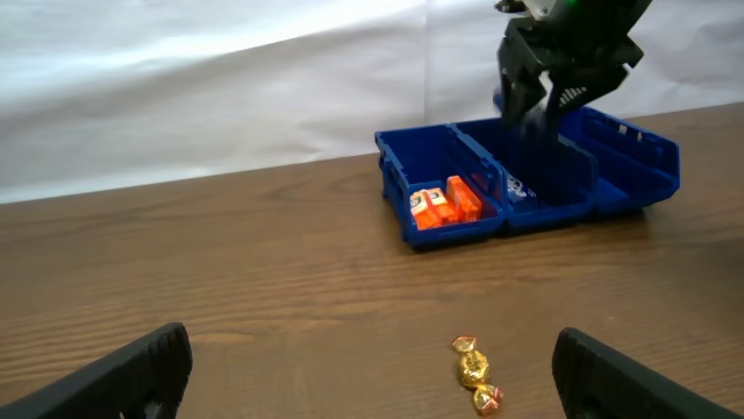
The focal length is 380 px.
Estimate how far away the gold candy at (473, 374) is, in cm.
26.1
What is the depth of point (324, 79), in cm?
54.9
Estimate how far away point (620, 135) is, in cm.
44.3
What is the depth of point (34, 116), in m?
0.517
